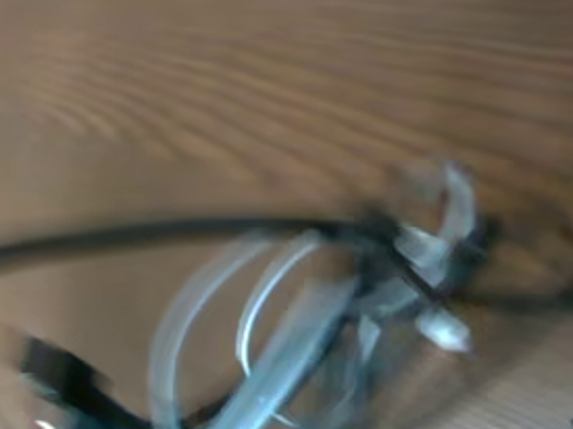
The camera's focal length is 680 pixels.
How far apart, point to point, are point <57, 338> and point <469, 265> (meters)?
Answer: Somewhere around 0.352 meters.
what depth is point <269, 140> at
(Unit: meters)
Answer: 0.394 meters from the camera.
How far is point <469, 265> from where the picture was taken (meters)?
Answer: Around 0.289 meters.
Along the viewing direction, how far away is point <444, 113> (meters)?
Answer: Roughly 0.315 meters from the viewpoint.
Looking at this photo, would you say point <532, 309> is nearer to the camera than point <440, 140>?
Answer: yes
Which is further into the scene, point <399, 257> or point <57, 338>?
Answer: My answer is point <57, 338>.
